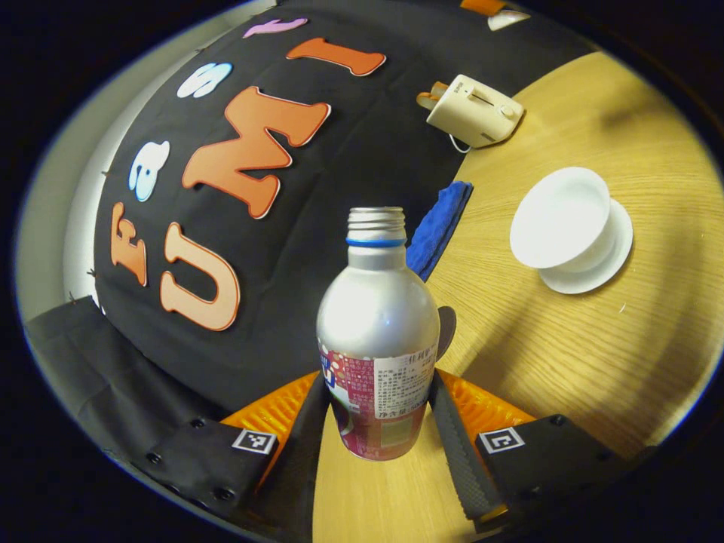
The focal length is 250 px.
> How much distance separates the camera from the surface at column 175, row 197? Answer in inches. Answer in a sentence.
The depth of the surface at column 175, row 197 is 20.8 in.
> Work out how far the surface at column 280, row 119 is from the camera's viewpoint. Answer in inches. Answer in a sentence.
The estimated depth of the surface at column 280, row 119 from the camera is 19.4 in.
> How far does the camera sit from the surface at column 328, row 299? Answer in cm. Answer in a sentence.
The range from the camera to the surface at column 328, row 299 is 11.0 cm.
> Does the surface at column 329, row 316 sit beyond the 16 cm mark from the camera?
No
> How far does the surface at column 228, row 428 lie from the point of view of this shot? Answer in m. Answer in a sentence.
Seen from the camera, the surface at column 228, row 428 lies at a depth of 0.064 m.
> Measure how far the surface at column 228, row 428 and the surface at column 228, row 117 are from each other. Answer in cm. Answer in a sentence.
As the crow flies, the surface at column 228, row 428 to the surface at column 228, row 117 is 77.3 cm.
